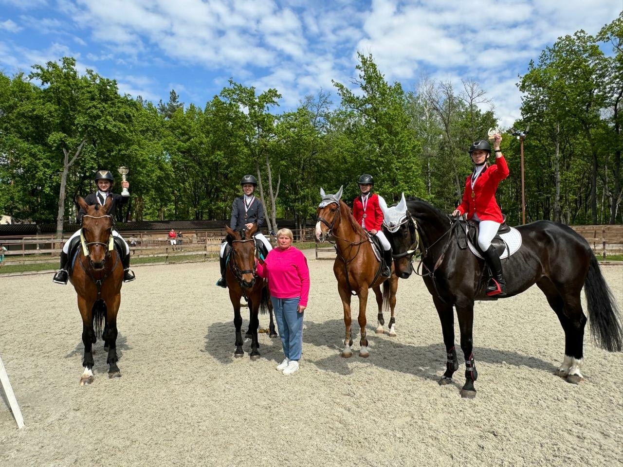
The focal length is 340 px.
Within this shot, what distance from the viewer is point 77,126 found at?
2831 centimetres

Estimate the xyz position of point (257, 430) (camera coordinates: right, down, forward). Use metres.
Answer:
(-0.58, 2.12, 3.63)

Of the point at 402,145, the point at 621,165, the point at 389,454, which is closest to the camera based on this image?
the point at 389,454

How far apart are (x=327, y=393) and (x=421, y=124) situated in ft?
127

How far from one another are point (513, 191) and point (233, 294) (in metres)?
53.2

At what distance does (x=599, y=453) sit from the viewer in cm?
310

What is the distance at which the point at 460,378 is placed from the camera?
15.9 ft

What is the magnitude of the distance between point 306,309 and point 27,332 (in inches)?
251

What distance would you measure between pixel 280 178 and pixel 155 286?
24.8m

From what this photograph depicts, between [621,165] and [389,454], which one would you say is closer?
[389,454]

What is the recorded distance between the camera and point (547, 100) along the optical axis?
3159 cm

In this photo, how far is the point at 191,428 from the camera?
370cm

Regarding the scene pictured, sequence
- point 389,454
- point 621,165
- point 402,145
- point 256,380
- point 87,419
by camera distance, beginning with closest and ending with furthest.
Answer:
point 389,454 < point 87,419 < point 256,380 < point 402,145 < point 621,165

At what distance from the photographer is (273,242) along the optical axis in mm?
24453

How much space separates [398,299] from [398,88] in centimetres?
2478

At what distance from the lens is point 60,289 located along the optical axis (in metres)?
12.5

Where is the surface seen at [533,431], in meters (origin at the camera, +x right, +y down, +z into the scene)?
(2.28, 2.04, 3.47)

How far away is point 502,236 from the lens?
4.83m

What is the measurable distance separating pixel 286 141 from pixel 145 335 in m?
26.9

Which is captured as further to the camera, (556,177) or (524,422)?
(556,177)

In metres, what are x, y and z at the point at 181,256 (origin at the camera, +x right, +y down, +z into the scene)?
(-8.63, 1.53, 22.39)

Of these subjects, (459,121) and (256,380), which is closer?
(256,380)

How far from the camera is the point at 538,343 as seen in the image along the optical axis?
610cm
